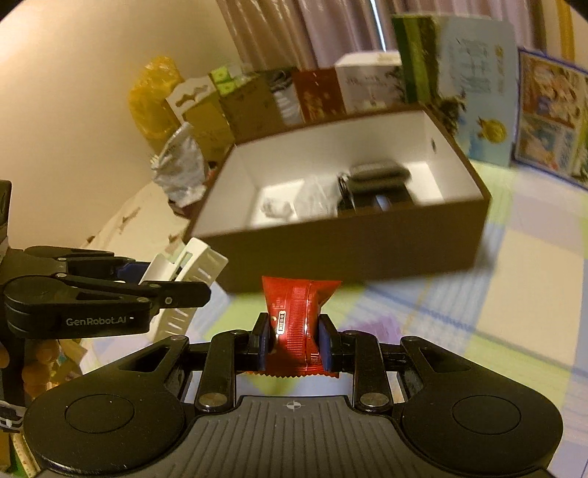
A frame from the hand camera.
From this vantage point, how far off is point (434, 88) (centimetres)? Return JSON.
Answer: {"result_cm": 35.9}
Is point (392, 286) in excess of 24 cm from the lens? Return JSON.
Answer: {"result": true}
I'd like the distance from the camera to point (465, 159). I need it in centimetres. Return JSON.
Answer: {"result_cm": 25.7}
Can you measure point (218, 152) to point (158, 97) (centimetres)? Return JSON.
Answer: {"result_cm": 51.5}
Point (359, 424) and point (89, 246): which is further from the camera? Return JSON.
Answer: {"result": "point (89, 246)"}
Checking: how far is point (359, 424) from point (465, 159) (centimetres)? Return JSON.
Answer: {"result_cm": 31.2}
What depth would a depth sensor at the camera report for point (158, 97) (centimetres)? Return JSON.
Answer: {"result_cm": 117.1}
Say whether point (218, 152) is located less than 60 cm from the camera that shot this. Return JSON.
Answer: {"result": false}
